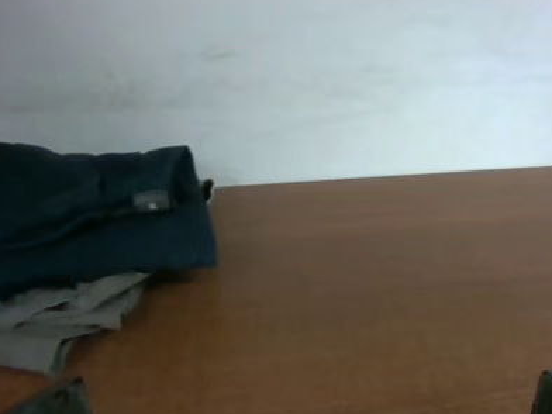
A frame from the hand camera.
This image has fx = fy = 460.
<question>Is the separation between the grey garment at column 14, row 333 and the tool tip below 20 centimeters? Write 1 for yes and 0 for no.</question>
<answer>0</answer>
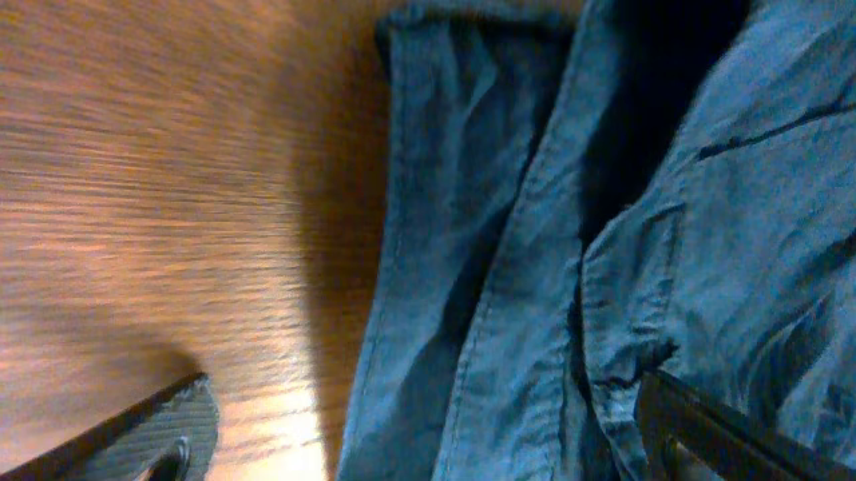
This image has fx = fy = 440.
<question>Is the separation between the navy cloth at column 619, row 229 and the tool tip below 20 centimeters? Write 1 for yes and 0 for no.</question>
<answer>1</answer>
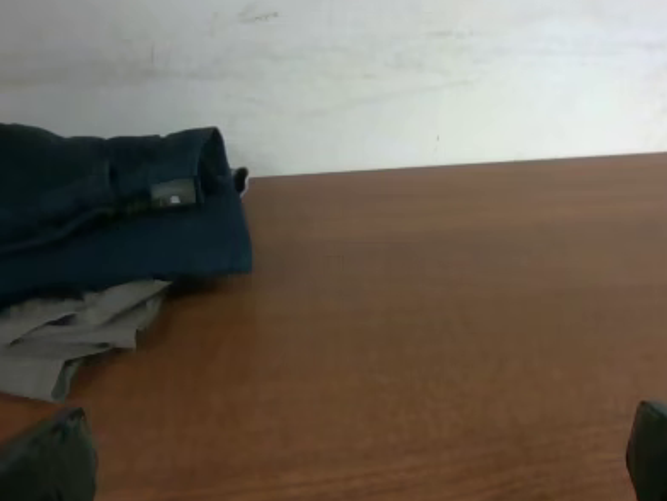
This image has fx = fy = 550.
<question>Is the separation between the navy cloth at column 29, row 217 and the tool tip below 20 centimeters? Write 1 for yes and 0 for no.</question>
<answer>0</answer>
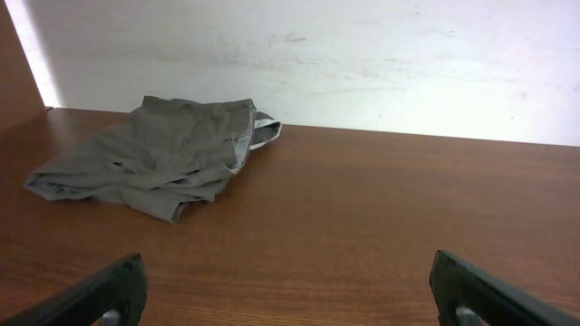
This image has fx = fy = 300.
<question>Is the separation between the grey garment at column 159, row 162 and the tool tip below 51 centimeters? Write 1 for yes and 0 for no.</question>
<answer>1</answer>
